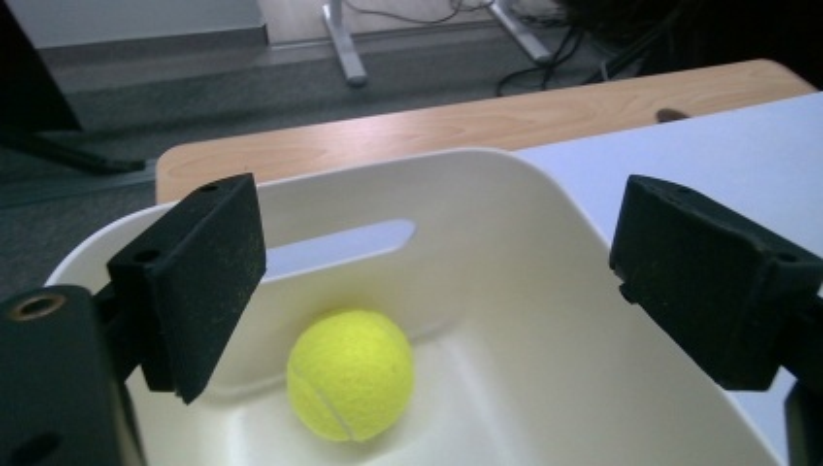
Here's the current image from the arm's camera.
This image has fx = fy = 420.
Is the ball small enough across to fit a 0.04 m opening? Write 1 for yes and 0 for no.

0

Compute the depth of the ball in camera coordinates. Reply in plain English.

Maybe 0.205 m.

